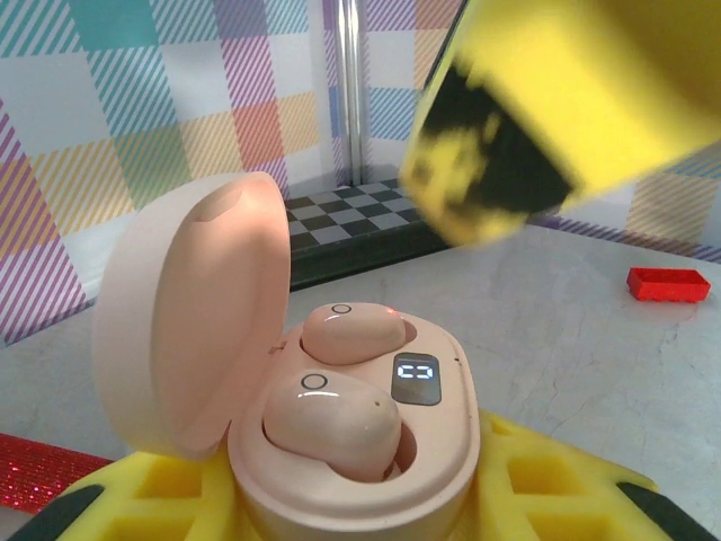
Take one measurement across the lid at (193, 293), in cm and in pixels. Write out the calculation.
True size ≈ 4.0 cm
Edges: (166, 454), (213, 176)
Size in the image = √((213 − 166)² + (454 − 176)²) = 282 px
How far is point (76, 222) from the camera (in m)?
0.486
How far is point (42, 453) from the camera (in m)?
0.282
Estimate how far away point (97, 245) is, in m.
0.511
